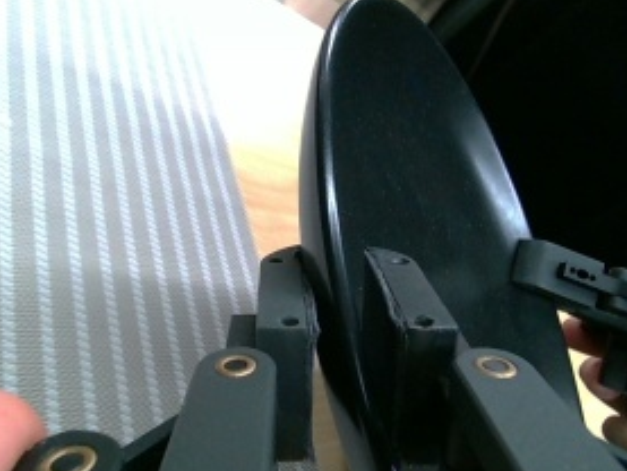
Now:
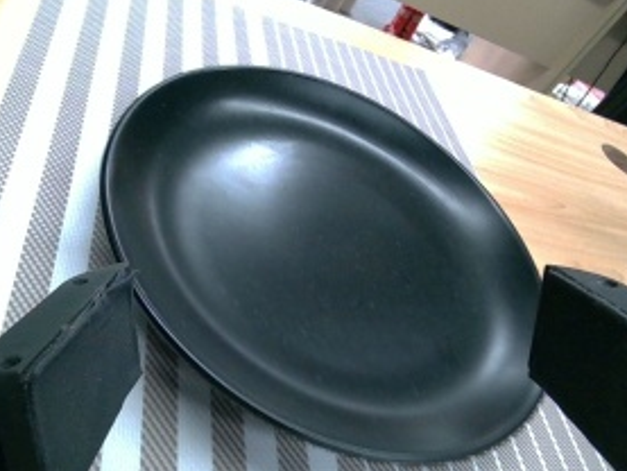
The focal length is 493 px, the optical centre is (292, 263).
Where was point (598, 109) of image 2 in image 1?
hidden
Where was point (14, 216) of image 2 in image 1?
out of view
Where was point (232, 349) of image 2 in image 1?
out of view
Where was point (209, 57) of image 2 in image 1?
out of view
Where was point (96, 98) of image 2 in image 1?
out of view
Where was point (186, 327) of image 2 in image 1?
out of view
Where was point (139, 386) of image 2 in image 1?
out of view
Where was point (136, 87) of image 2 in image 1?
out of view
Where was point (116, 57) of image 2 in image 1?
out of view
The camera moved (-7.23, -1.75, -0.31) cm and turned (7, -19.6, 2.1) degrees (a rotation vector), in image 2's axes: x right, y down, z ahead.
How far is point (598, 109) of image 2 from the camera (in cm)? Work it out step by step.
In image 1: hidden, so can't triangulate
Depth ≈ 148.9 cm
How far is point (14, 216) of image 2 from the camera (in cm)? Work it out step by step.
In image 1: out of view, so can't triangulate
Depth ≈ 18.0 cm
